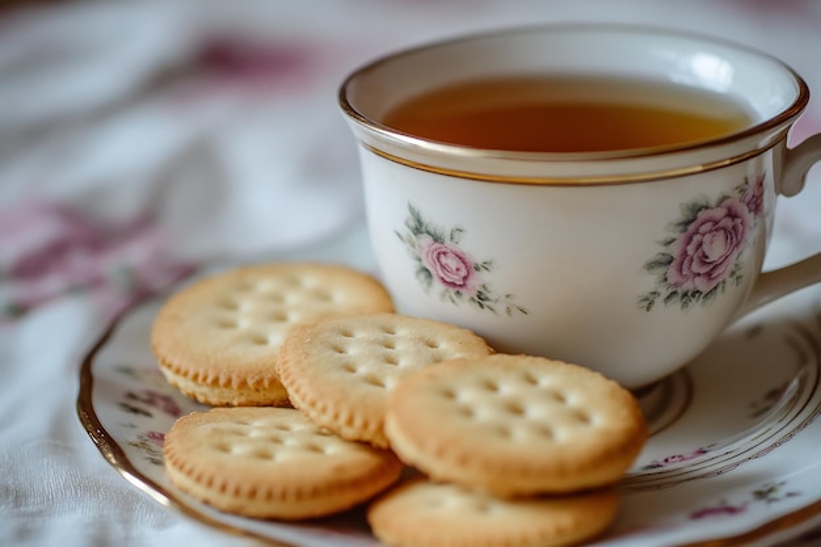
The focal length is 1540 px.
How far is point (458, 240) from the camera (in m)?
0.334
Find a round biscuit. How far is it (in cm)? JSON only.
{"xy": [514, 425], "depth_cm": 30.0}
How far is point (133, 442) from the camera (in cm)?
33.4
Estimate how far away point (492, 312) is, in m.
0.340
